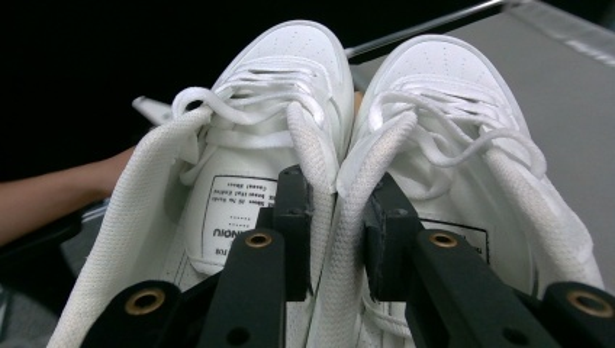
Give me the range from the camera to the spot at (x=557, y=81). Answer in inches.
13.2 inches
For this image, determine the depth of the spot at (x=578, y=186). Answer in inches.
10.3 inches
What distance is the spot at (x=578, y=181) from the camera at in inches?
10.4 inches
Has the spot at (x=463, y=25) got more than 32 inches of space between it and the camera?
no
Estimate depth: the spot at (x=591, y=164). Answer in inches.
10.7 inches
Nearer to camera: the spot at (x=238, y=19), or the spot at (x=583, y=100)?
the spot at (x=583, y=100)
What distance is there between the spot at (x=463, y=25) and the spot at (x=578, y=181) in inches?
10.2 inches
